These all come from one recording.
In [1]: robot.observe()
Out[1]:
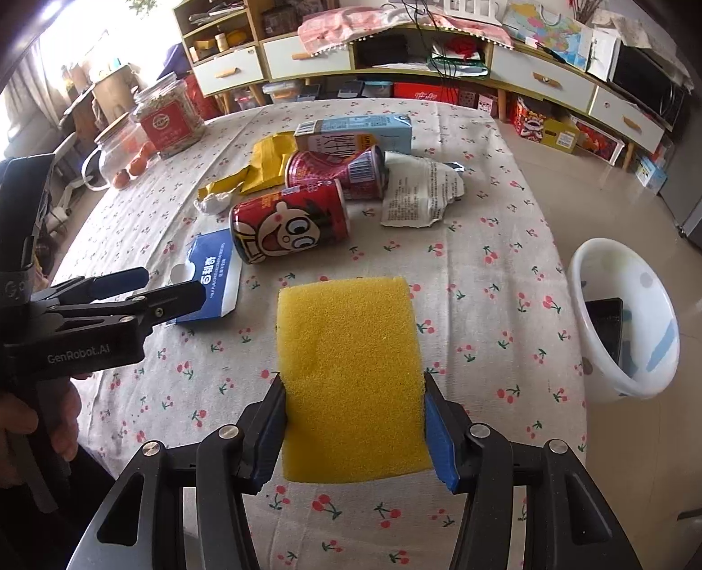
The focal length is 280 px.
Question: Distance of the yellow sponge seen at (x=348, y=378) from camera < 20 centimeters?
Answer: yes

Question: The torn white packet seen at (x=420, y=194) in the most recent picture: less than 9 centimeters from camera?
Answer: no

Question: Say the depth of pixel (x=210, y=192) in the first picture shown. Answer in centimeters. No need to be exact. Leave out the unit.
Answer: 27

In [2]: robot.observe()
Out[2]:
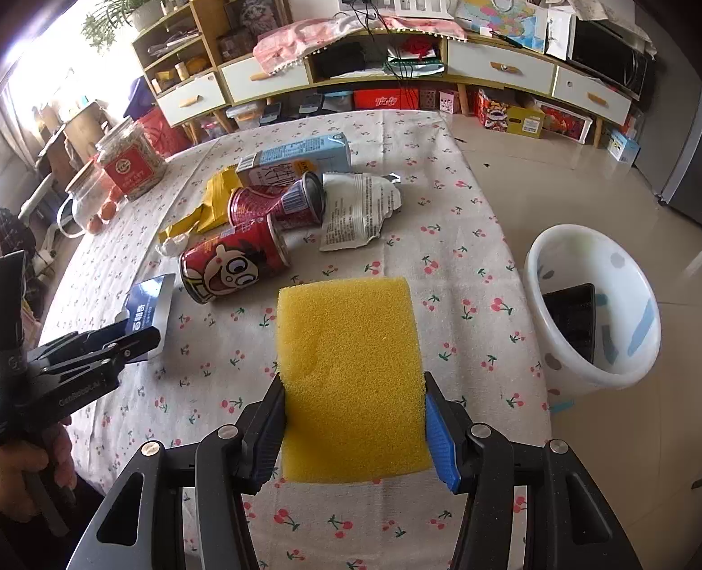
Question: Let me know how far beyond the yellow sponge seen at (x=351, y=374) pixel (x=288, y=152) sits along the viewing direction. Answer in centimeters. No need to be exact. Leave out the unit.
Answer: 15

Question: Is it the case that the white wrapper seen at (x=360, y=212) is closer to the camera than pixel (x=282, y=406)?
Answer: no

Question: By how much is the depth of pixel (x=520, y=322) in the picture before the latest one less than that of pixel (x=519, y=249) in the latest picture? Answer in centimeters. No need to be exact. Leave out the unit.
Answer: 41

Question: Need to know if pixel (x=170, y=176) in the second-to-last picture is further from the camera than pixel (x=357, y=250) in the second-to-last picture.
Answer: yes

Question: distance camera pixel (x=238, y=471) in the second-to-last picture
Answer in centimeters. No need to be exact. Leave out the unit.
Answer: 6

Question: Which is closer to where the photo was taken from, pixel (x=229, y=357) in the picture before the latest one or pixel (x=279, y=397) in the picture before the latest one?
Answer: pixel (x=279, y=397) in the picture before the latest one

